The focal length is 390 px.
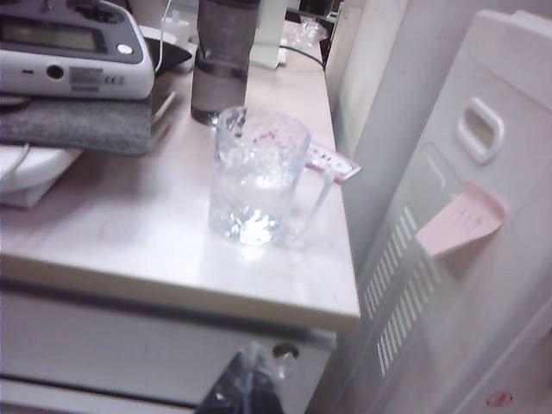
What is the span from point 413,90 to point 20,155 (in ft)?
1.433

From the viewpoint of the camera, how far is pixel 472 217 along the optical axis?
35.4cm

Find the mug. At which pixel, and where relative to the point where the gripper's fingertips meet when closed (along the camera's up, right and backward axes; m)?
(259,177), offset (0.063, -0.010, -0.217)

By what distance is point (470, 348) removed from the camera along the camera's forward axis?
13.26 inches

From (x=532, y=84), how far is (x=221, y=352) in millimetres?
351

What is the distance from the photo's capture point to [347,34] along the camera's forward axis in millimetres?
799

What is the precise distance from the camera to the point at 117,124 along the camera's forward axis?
1.084 feet

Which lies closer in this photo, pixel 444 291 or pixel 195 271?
pixel 195 271

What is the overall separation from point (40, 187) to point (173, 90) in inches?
12.70

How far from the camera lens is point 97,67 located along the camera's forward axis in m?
0.337

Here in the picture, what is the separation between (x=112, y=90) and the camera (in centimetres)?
35.4

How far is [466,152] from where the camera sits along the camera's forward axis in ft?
1.298

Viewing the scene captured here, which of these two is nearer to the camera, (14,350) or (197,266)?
(197,266)

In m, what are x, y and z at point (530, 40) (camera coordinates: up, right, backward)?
(0.139, 0.204, -0.324)

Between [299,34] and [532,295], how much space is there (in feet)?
3.093

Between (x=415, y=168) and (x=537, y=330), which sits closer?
(x=537, y=330)

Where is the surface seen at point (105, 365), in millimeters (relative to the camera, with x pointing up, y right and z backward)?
(-154, -174, -385)

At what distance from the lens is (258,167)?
0.308m
